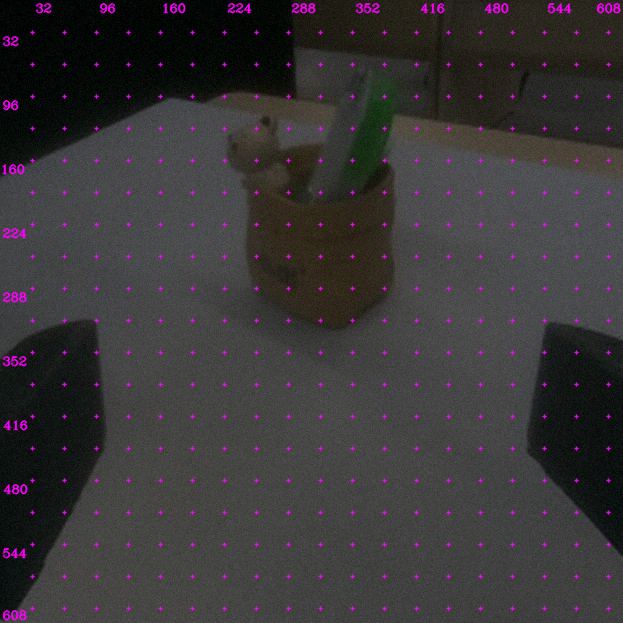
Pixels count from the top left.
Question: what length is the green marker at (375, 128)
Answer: about 5.6 cm

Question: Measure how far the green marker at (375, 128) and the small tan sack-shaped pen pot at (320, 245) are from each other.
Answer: about 6.2 cm

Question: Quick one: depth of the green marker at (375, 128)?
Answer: about 24.1 cm

